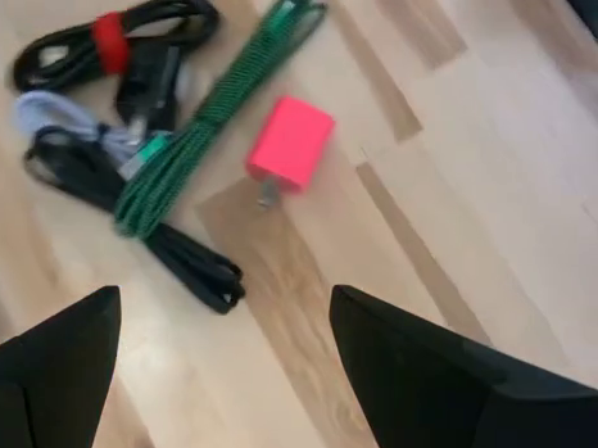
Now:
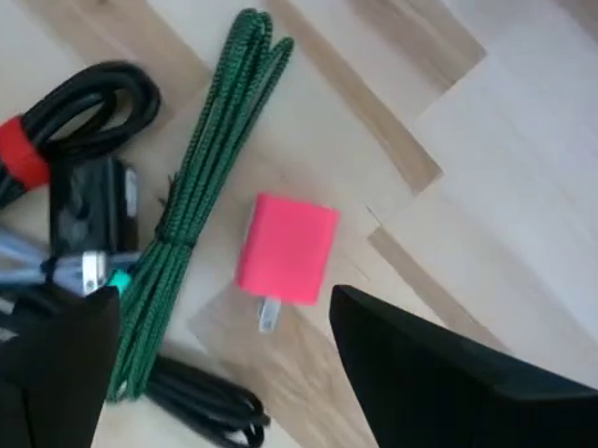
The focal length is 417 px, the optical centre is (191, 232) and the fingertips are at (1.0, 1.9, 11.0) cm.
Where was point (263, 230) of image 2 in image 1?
[277, 122]
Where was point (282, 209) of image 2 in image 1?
[295, 108]
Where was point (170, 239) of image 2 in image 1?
[202, 118]
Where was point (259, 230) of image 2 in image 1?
[274, 122]
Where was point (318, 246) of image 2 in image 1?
[316, 141]
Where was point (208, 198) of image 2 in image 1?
[242, 92]
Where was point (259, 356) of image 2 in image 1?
[249, 248]
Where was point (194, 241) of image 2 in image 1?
[220, 125]
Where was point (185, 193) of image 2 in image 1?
[224, 88]
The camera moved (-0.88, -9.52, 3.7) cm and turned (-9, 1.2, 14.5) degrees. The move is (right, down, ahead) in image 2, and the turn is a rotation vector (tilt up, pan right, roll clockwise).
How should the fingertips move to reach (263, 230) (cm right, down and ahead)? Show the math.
Same point in image 1: (277, 122)
Lens distortion: small
With the camera's turn undone = (277, 122) rotated by (9, -1.2, -14.5) degrees = (232, 31)
Shift in y = 31 − 230 = -199 px
Pixels from centre = 31 − 232 = -201 px
Depth = (focal length × move down − pixels from centre × move ahead) / shift = (417 × (-9.52) − (-201) × 3.7) / (-199) = (-3969.84 − (-743.7)) / (-199) = -3226.14 / (-199) = 16.2 cm
Right of the camera = (x − centre x) × depth / focal length = (263 − 191) × 16.2 / 417 = 2.8 cm
Down from the camera = (y − centre y) × depth / focal length = (230 − 232) × 16.2 / 417 = -0.1 cm
From the fingertips = (right, down, depth) − fingertips = (2.8, -0.1, 16.2) − (1.0, 1.9, 11.0) = (1.8, -2.0, 5.2) cm
Is that point where the fingertips would close? no
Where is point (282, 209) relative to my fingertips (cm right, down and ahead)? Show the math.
Same point in image 1: (295, 108)
Lens distortion: small
With the camera's turn undone = (295, 108) rotated by (9, -1.2, -14.5) degrees = (247, 11)
Shift in y = 11 − 209 = -198 px
Pixels from centre = 11 − 232 = -221 px
Depth = (focal length × move down − pixels from centre × move ahead) / shift = (417 × (-9.52) − (-221) × 3.7) / (-198) = (-3969.84 − (-817.7)) / (-198) = -3152.14 / (-198) = 15.9 cm
Right of the camera = (x − centre x) × depth / focal length = (282 − 191) × 15.9 / 417 = 3.5 cm
Down from the camera = (y − centre y) × depth / focal length = (209 − 232) × 15.9 / 417 = -0.9 cm
From the fingertips = (right, down, depth) − fingertips = (3.5, -0.9, 15.9) − (1.0, 1.9, 11.0) = (2.5, -2.8, 4.9) cm
Is that point where the fingertips would close? no
